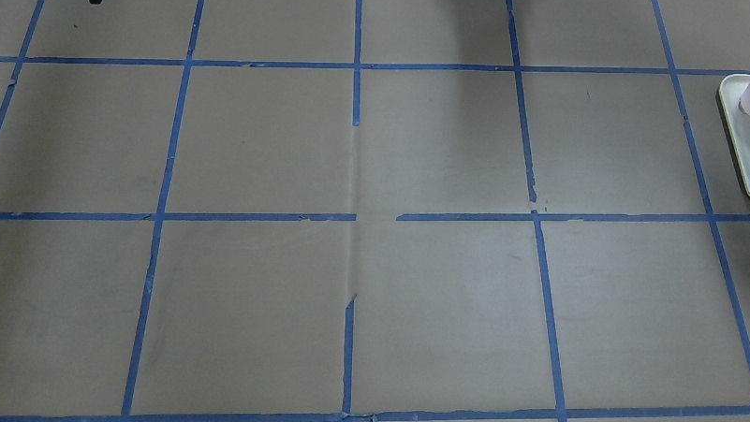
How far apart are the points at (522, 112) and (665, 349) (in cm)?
35.8
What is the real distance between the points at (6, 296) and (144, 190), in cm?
19.5
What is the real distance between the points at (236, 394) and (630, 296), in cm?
48.9
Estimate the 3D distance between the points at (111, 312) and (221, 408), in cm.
17.9
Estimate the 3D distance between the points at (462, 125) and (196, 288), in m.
0.413
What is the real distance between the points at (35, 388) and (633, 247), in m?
0.737
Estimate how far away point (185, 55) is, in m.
0.963
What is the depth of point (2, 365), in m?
0.742
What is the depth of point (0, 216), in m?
0.831
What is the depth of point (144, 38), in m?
0.982
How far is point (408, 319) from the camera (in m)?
0.793
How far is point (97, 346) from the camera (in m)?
0.758
